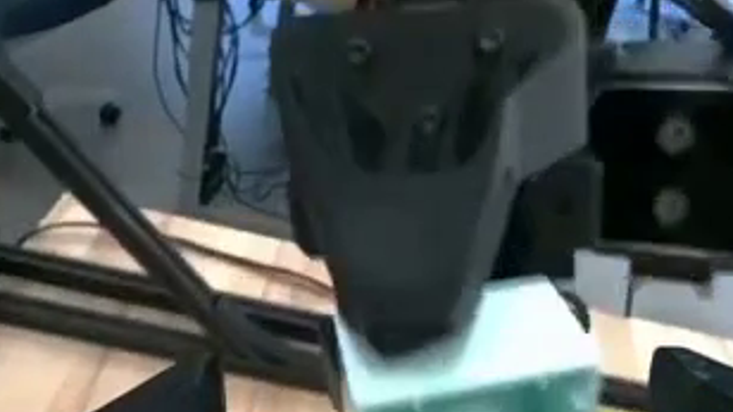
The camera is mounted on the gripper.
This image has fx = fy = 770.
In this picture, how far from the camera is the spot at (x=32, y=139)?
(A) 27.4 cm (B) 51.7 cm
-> B
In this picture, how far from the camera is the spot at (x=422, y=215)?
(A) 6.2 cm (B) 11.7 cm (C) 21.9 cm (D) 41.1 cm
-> B
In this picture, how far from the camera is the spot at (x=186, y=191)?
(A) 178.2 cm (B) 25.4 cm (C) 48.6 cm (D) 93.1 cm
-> A
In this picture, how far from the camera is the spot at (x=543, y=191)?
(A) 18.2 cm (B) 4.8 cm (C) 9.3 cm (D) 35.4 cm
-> A
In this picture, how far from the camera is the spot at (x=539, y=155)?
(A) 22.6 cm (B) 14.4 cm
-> B
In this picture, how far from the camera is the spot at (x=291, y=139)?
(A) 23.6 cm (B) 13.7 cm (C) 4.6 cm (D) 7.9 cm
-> B
